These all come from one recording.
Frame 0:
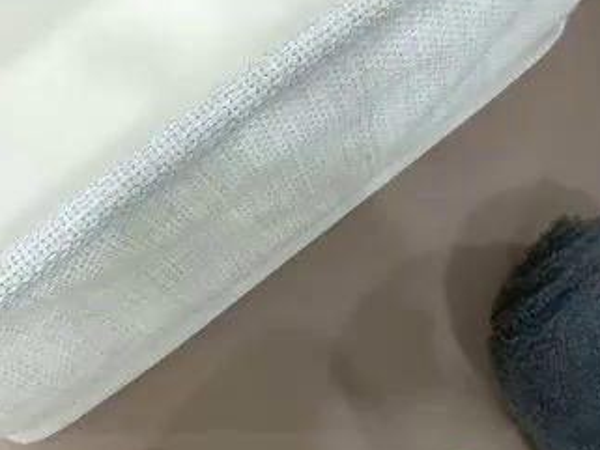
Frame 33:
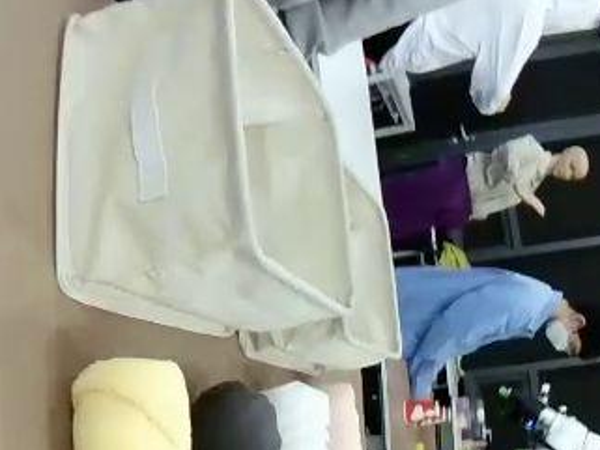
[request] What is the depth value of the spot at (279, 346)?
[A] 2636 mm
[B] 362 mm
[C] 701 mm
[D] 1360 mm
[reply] C
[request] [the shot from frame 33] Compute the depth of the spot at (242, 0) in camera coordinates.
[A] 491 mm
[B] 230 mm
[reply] A
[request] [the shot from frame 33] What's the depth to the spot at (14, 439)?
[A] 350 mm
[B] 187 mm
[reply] A
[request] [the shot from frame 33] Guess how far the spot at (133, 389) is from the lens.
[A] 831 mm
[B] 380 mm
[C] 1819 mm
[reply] B
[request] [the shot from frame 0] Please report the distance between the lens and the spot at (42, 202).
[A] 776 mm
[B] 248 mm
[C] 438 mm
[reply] B
